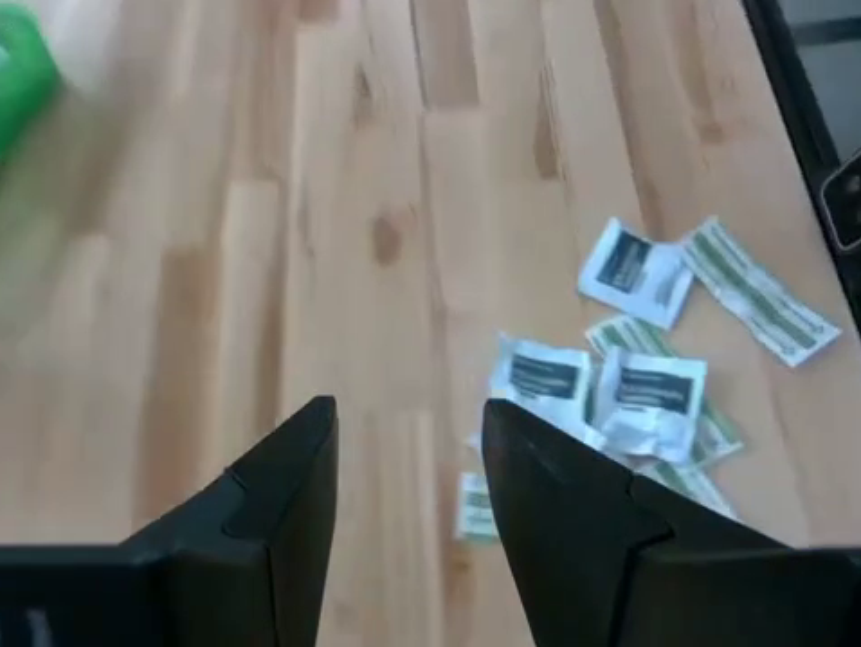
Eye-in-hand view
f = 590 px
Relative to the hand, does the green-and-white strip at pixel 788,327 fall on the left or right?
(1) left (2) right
(2)

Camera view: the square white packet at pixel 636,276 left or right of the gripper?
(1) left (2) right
(2)

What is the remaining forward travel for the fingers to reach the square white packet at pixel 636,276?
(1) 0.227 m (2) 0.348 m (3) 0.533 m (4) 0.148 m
(1)

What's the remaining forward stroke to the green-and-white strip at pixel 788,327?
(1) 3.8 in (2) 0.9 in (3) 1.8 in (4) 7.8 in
(4)

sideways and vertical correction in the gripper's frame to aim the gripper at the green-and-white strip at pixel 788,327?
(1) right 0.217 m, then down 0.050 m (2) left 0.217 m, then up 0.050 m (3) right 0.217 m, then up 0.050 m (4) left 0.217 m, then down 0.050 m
(1)

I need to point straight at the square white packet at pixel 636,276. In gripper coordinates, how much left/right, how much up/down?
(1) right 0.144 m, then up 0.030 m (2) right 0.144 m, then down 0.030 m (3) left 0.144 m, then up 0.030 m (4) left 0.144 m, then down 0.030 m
(2)

